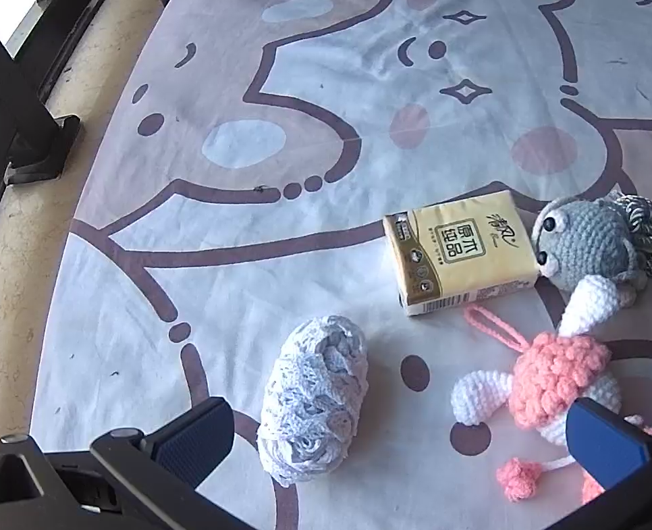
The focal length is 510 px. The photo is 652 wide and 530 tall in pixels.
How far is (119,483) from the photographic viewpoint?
7.7 cm

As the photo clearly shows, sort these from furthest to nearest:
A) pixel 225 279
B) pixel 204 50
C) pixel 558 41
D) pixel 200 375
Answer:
pixel 204 50 → pixel 558 41 → pixel 225 279 → pixel 200 375

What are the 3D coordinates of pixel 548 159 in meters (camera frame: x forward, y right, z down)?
(0.307, 0.145, -0.072)

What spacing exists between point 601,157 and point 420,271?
0.540ft

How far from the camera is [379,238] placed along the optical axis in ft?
0.98

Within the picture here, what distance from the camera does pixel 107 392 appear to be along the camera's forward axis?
28.8 centimetres

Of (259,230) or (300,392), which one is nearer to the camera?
(300,392)

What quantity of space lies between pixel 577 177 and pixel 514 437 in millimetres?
174

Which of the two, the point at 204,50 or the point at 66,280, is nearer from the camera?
the point at 66,280

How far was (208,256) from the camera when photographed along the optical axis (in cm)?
31.7

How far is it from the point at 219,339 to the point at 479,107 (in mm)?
235

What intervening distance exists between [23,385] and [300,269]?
0.873ft

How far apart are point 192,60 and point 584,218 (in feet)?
1.16

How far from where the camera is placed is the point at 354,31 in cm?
39.7

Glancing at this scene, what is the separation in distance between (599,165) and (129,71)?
496 mm

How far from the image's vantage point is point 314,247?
0.30 metres

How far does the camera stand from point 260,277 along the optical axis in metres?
0.30

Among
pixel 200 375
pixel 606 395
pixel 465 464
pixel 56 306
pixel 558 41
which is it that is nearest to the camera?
pixel 606 395

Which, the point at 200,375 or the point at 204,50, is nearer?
the point at 200,375

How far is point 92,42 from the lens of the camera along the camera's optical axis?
22.68 inches

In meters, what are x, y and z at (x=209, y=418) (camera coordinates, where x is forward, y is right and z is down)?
(0.124, -0.031, 0.039)

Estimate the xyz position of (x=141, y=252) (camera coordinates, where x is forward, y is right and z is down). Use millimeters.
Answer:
(330, -127, -9)

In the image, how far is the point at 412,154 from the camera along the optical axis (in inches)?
12.66
